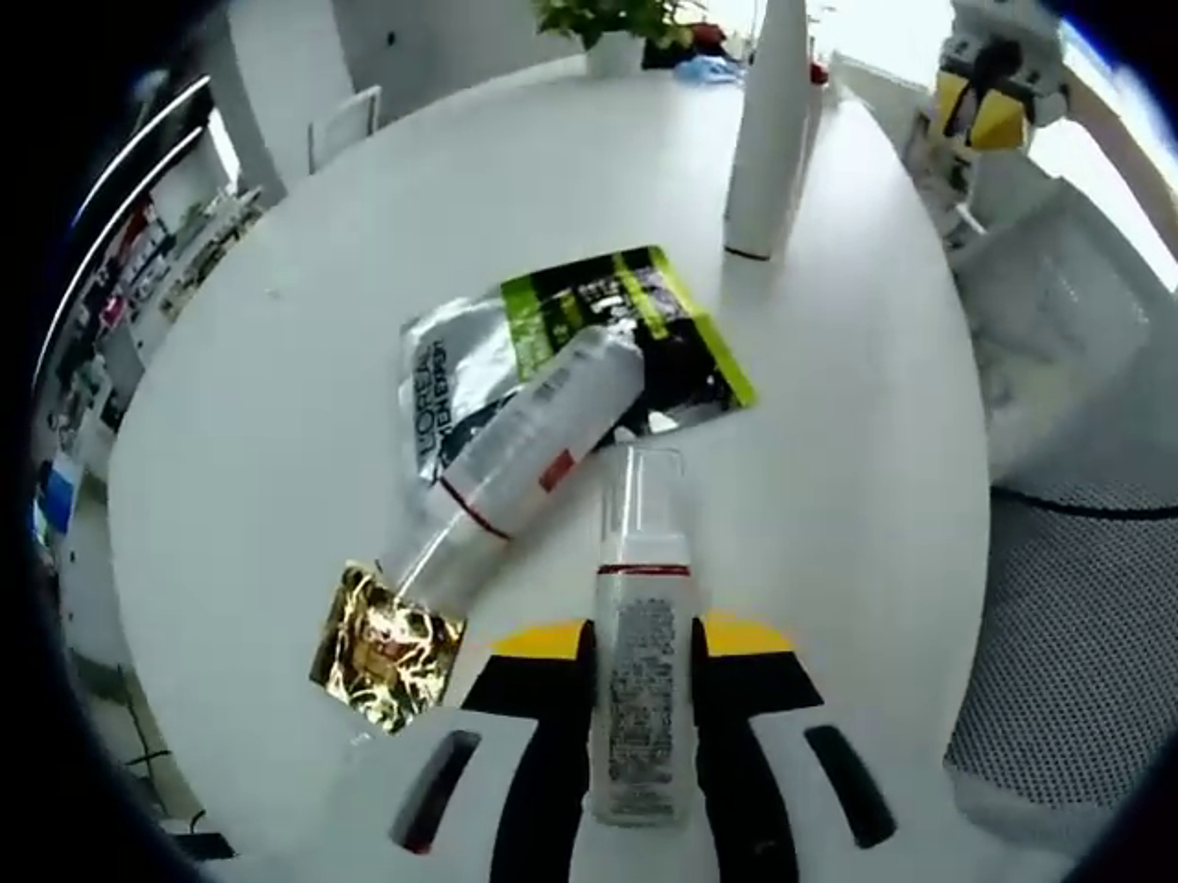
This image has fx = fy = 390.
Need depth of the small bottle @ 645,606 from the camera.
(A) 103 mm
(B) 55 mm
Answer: (A)
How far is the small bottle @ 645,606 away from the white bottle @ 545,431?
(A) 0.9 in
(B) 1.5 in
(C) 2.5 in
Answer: (C)
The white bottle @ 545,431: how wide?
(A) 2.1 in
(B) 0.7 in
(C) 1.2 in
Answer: (C)
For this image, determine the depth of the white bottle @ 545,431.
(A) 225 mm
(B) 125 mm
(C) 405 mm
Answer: (B)
